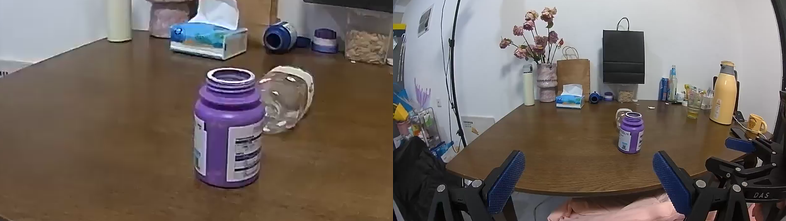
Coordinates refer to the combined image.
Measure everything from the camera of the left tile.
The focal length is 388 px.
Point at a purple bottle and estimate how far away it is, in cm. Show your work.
Pixel: (229, 136)
Endpoints: (228, 188), (230, 67)
Size in pixels = sqrt((230 - 228)**2 + (188 - 67)**2) = 121 px
True size ~ 10.9 cm
Distance from the camera = focal length * true size / size in pixels = 388 * 10.9 / 121 = 35.0 cm
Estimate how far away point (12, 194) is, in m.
0.324
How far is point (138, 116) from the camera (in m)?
0.496
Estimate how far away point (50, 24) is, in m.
1.206
